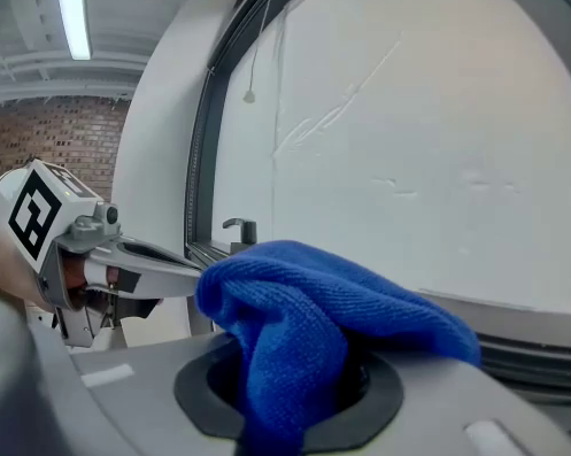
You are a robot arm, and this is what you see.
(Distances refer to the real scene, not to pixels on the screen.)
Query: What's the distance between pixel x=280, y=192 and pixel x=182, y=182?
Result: approximately 541 mm
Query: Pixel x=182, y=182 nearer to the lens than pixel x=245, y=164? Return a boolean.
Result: false
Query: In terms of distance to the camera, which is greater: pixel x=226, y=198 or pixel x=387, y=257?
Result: pixel x=226, y=198
